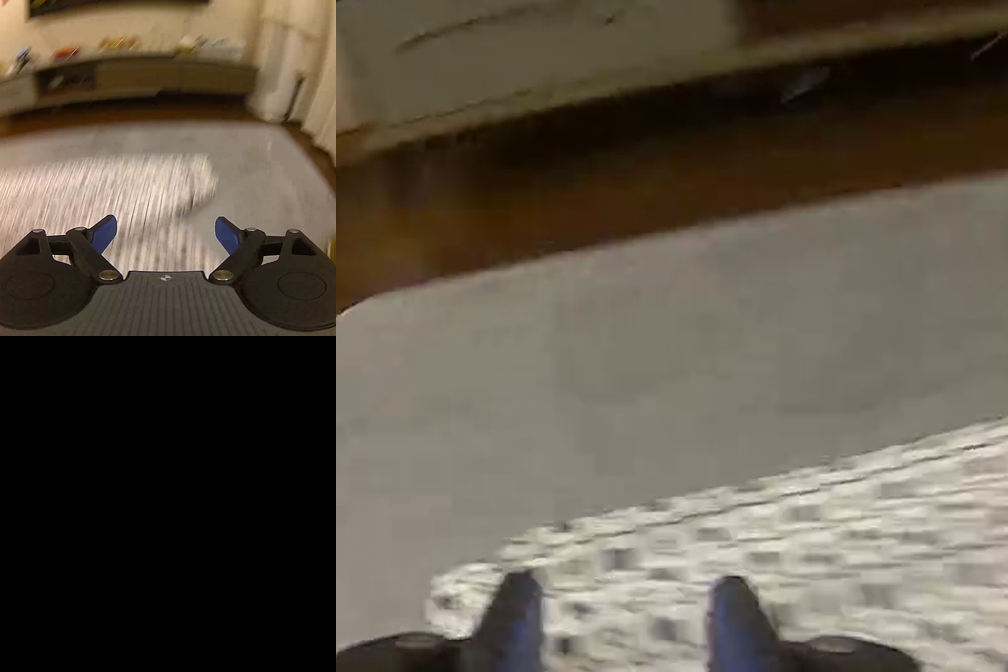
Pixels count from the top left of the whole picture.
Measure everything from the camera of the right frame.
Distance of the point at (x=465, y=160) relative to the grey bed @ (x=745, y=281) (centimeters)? roughly 143.5 cm
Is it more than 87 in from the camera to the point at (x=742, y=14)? no
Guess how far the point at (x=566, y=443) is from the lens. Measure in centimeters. roughly 34.3 cm
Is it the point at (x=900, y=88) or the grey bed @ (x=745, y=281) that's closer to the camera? the grey bed @ (x=745, y=281)
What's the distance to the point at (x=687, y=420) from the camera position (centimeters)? roughly 33.4 cm
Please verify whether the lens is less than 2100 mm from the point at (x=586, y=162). yes
